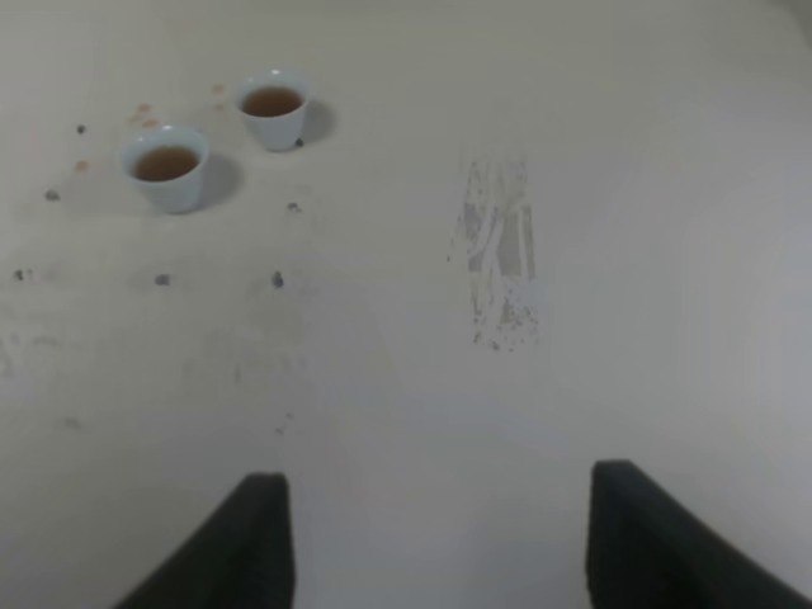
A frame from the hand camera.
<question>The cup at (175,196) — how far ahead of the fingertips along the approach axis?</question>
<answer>15.0in.</answer>
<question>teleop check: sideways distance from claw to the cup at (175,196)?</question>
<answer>Left: 5.8in.</answer>
